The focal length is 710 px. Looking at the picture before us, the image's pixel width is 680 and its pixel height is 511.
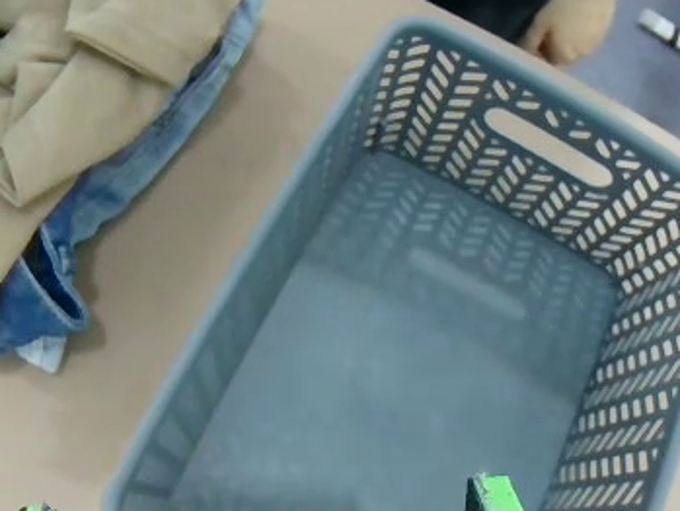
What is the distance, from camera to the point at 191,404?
32.1 centimetres

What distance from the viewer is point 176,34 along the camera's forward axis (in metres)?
0.347

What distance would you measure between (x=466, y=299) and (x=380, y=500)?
0.449 ft

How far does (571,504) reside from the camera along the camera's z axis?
360 millimetres

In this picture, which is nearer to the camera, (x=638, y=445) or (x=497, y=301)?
(x=638, y=445)

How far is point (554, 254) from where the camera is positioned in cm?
46.1

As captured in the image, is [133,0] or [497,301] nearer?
[133,0]

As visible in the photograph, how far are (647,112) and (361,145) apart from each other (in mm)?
1488

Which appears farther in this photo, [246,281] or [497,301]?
[497,301]

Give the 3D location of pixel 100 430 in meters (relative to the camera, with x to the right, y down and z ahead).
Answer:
(-0.140, 0.097, 0.384)

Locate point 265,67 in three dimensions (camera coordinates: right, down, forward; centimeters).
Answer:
(-5.3, -13.3, 48.9)

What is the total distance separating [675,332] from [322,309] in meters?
0.205

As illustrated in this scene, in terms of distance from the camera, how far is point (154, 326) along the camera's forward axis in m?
0.411

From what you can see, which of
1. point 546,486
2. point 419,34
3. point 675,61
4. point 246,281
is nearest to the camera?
point 246,281

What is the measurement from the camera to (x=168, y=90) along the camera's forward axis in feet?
1.221

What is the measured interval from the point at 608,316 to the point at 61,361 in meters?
0.350

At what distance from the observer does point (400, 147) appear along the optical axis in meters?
0.460

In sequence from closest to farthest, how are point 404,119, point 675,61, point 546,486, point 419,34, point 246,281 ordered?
point 246,281
point 419,34
point 546,486
point 404,119
point 675,61

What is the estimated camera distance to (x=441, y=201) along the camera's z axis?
18.26 inches

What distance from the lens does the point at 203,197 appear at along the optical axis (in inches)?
17.55

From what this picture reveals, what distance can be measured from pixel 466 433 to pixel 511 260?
0.392 ft

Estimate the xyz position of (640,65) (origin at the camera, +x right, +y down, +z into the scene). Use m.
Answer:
(0.789, -0.526, 1.738)

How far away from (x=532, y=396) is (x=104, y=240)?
284 mm
